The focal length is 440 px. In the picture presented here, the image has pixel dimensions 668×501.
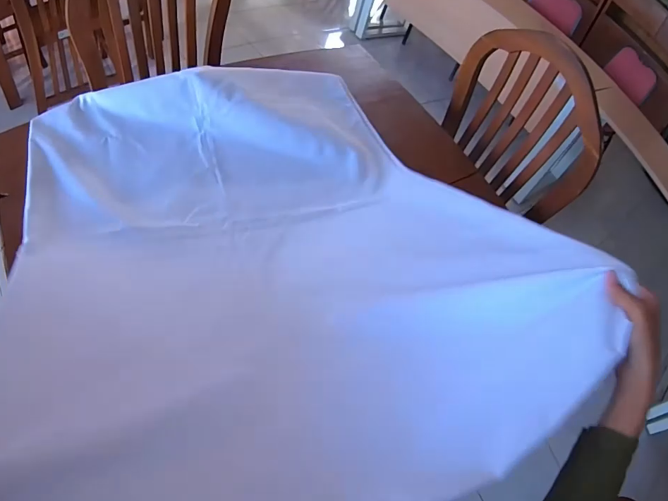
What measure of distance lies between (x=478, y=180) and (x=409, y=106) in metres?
0.250

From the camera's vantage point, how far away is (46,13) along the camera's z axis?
1.309m

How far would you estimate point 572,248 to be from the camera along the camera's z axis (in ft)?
1.503

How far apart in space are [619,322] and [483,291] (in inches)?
6.42

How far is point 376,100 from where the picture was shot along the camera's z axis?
1046 mm

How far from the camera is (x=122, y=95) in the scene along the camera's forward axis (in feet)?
2.580

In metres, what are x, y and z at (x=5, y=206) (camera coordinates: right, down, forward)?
(-0.583, -0.099, 0.624)

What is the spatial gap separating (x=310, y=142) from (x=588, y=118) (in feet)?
2.083

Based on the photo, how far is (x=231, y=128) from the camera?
0.806 meters

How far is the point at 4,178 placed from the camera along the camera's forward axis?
644 millimetres

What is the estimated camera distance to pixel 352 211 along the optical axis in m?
0.776

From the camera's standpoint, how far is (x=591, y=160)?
2.822 ft

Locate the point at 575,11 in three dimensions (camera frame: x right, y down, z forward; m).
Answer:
(1.663, -1.563, 2.211)

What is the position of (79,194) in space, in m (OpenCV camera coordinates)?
(-0.432, -0.107, 0.659)

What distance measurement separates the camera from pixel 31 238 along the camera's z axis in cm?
58.9
